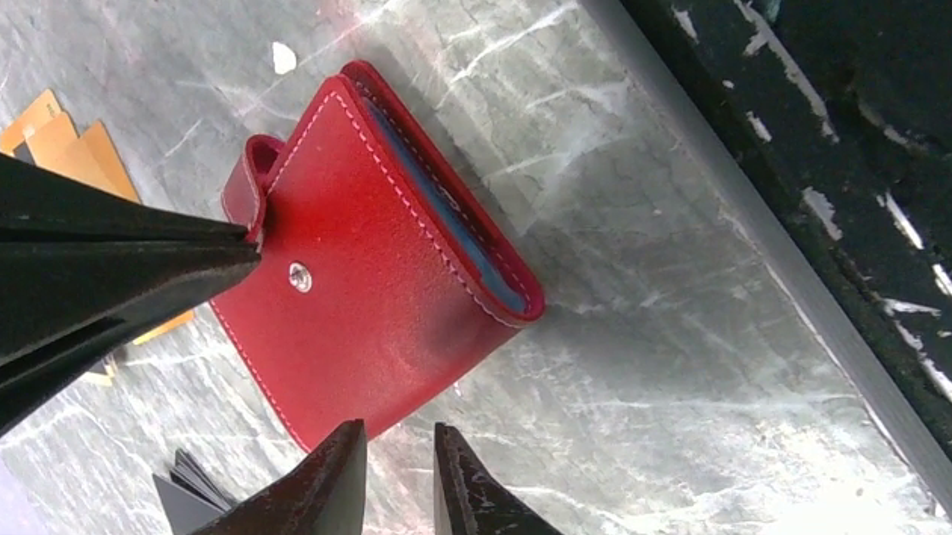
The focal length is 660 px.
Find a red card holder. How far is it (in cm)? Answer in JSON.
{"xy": [389, 292], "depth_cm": 16.2}
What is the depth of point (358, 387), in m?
0.186
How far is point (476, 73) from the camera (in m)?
0.143
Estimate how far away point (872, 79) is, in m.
0.099
